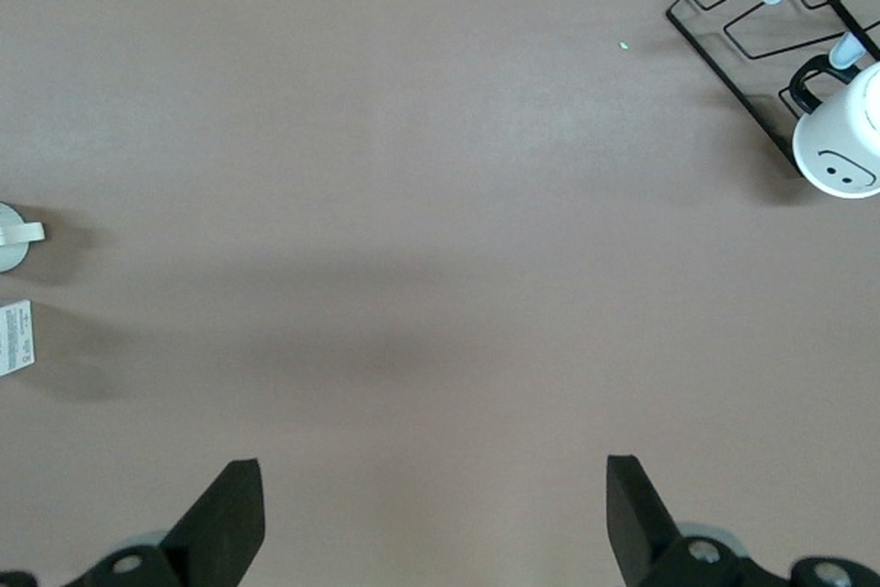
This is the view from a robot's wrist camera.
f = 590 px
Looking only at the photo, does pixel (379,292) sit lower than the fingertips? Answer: No.
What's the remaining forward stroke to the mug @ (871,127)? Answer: Around 28.5 cm to go.
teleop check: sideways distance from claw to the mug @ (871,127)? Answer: About 31.2 cm to the right, I think.
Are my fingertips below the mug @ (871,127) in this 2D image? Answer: Yes.
